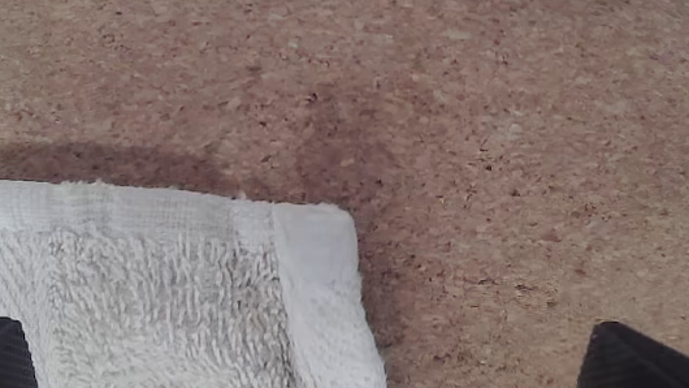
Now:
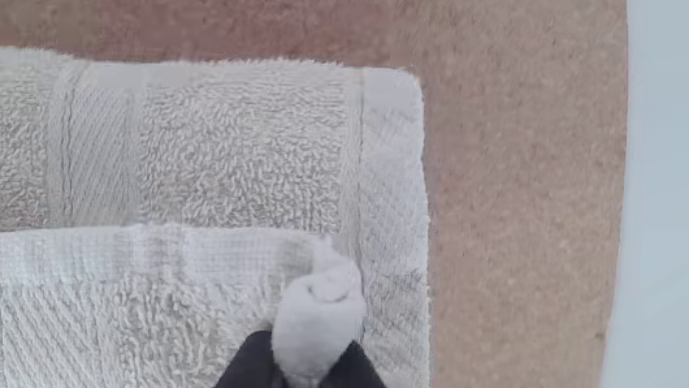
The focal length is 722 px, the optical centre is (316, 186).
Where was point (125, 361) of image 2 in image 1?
moved
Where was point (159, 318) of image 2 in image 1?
moved
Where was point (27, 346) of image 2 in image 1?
moved
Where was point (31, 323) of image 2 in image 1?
moved
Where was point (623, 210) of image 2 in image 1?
out of view
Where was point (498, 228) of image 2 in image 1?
out of view
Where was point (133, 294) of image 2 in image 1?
moved
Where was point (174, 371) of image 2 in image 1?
moved
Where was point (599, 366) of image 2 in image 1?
out of view
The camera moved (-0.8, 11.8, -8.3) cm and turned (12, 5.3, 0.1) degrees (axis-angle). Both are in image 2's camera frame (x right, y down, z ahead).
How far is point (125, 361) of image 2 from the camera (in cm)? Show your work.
In image 1: it moved, so can't triangulate
Depth ≈ 9.9 cm
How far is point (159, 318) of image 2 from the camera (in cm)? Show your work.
In image 1: it moved, so can't triangulate
Depth ≈ 9.8 cm
